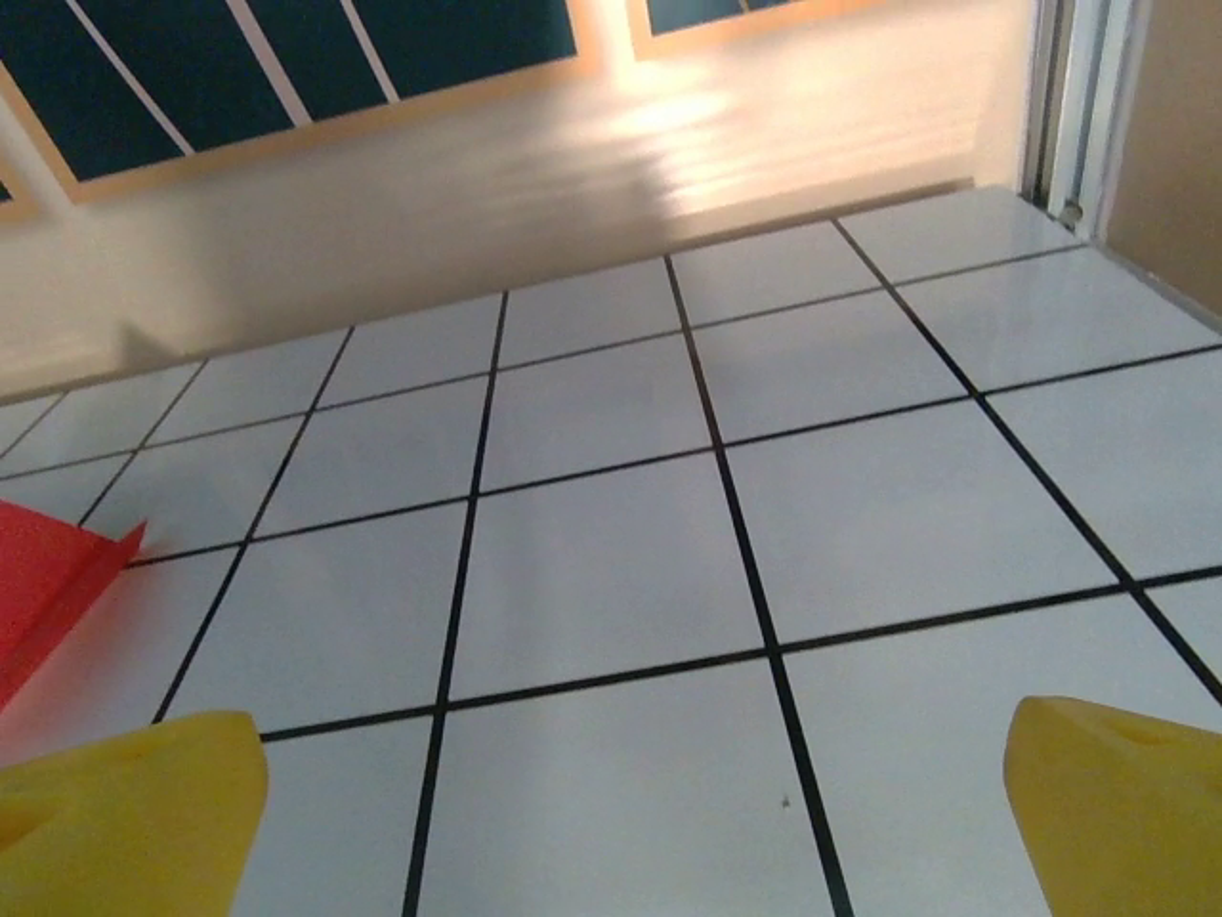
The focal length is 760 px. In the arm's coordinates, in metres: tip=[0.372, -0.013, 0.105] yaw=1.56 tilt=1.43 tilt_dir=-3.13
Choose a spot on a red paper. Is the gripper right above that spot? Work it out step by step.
Red paper: pixel (58, 564)
Spot straight below the gripper: below the image
Error right in the image ≈ -0.240 m
Error up in the image ≈ 0.165 m
Image right, in the arm's axes = (cos(yaw), sin(yaw)) = (cos(1.56), sin(1.56)) = (0.011, 1.000)
Image up, in the arm's axes = (-sin(yaw), cos(yaw)) = (-1.000, 0.011)
Move = error right × image right + error up × image up = -0.240 × (0.011, 1.000) + 0.165 × (-1.000, 0.011) = (-0.168, -0.238) m
New position = tip + move = (0.372, -0.013) + (-0.168, -0.238) = (0.204, -0.251) m
Length of the move = √((-0.168)² + (-0.238)²) = 0.291 m
Lined up (within 0.02 m)? 0.291 ≥ 0.02, so no
